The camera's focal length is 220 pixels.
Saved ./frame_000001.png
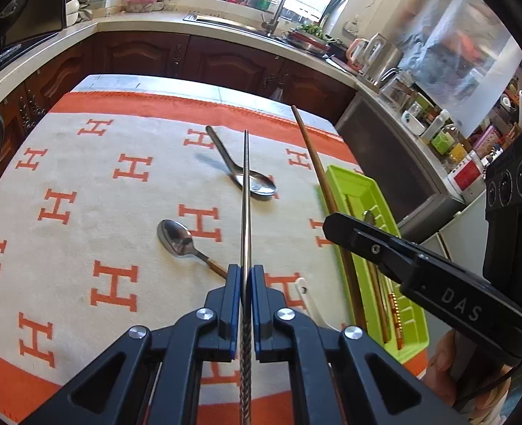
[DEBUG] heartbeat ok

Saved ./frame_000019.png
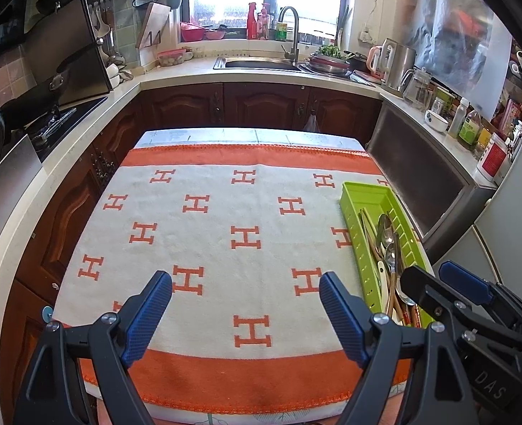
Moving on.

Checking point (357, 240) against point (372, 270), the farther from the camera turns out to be point (357, 240).
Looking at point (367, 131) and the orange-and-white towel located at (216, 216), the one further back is point (367, 131).
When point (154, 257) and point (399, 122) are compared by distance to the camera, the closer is point (154, 257).
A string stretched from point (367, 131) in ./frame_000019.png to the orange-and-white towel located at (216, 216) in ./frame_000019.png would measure 104.4 centimetres.
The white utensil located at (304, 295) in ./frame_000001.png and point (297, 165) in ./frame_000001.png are 23.2 centimetres apart.
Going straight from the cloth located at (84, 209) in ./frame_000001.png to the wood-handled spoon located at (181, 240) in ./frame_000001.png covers 12.5 centimetres.
